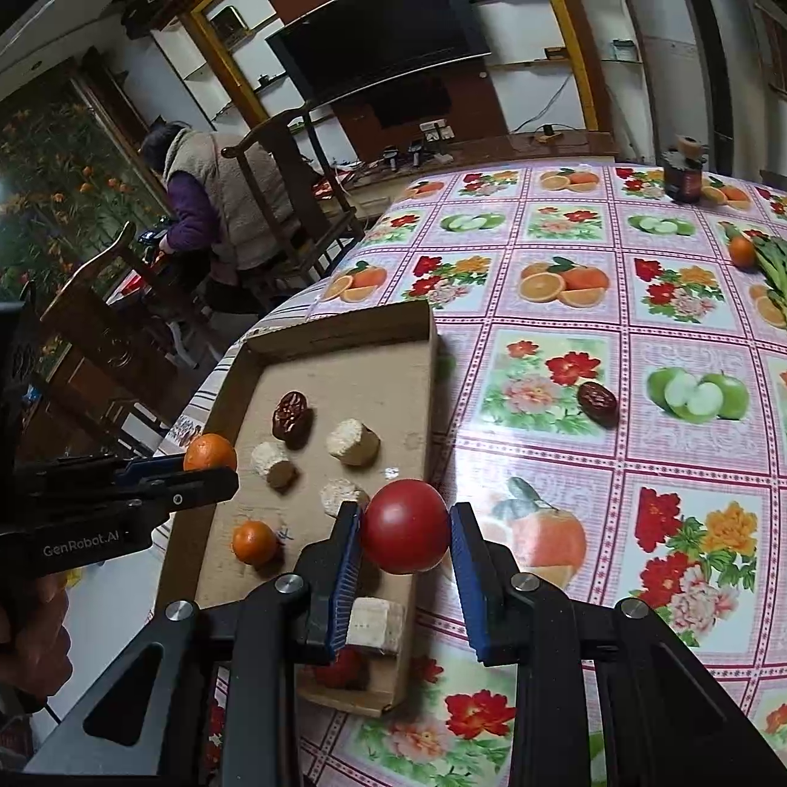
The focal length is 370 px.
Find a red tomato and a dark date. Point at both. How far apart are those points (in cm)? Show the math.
Red tomato: at (405, 528), depth ≈ 11.1 cm
Dark date: at (290, 416), depth ≈ 30.1 cm
Difference in the image plane ≈ 10.0 cm
Depth difference = 30.1 − 11.1 = 19.0 cm
Distance = √(difference in the image plane² + depth difference²) = √(10.0² + 19.0²) = 21.5 cm
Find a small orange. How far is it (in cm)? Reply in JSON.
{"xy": [206, 452], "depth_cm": 18.3}
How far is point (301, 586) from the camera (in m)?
0.08
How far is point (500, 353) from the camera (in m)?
0.30
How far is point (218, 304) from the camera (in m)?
1.50
